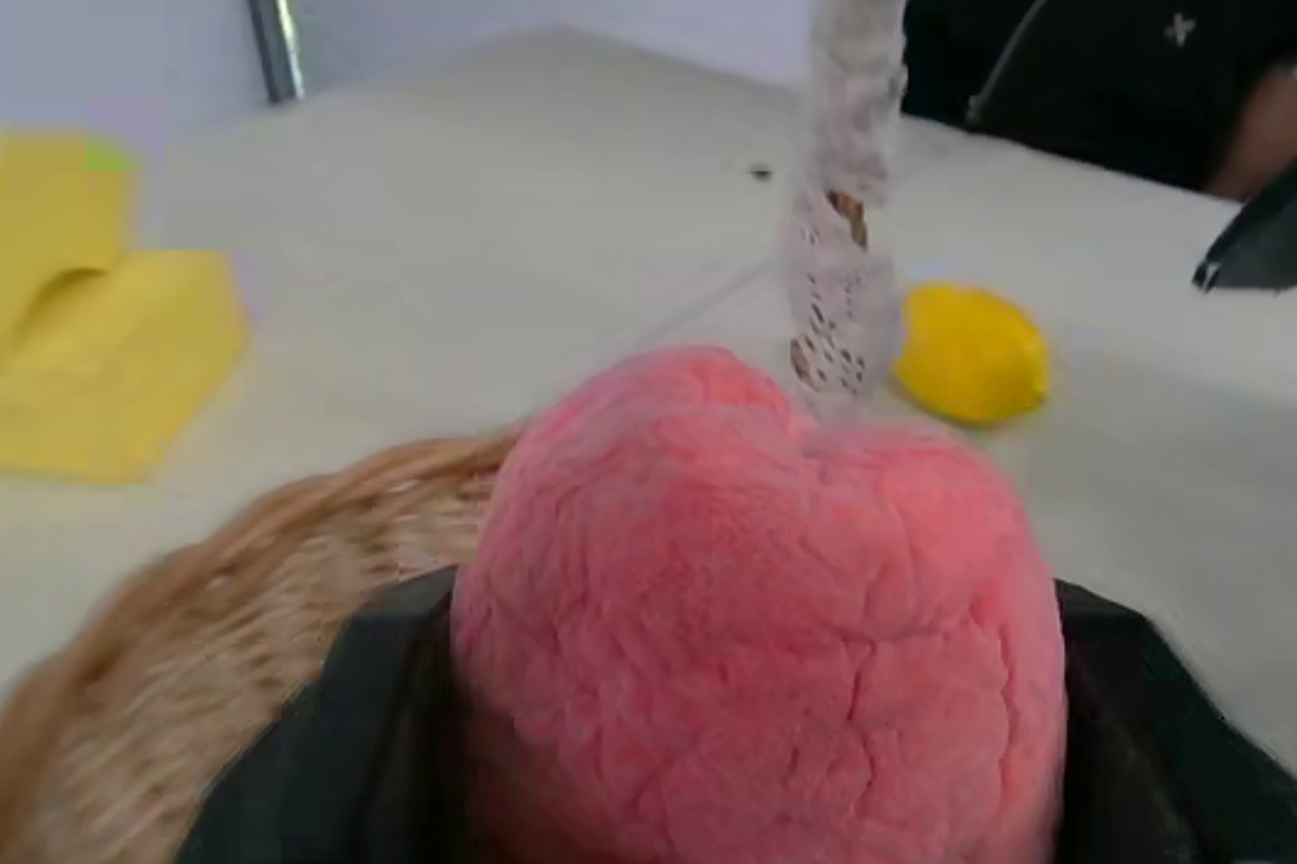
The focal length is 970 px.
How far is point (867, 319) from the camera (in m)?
0.194
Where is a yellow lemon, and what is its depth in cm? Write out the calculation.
Pixel: (975, 353)
Endpoints: (963, 423), (985, 290)
Size in the image = √((985 − 963)² + (423 − 290)²) = 135 px
Actual size ≈ 5.4 cm
Distance = focal length × actual size / size in the image = 970 × 5.4 / 135 = 38.8 cm
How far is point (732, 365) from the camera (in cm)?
8.3
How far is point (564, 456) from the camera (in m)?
0.074
